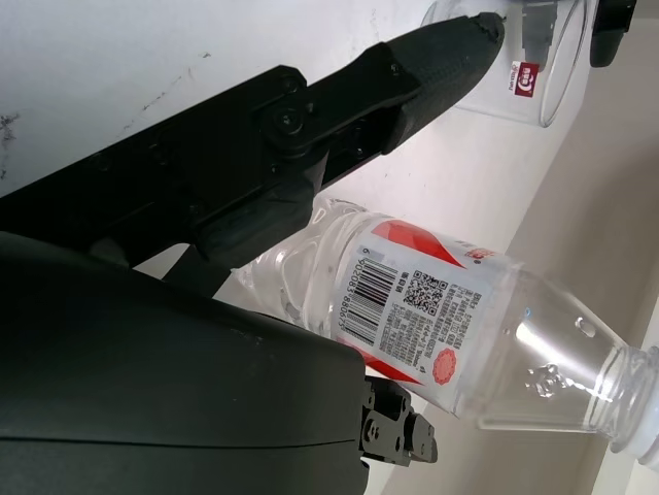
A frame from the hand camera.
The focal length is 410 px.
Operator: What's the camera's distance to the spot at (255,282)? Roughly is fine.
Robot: 185 millimetres or so.
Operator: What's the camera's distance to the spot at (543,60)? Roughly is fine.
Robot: 211 millimetres or so.
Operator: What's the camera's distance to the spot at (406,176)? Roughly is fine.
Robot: 284 millimetres or so.
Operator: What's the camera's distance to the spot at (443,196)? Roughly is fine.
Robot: 351 millimetres or so.
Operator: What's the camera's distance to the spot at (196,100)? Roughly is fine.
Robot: 138 millimetres or so.
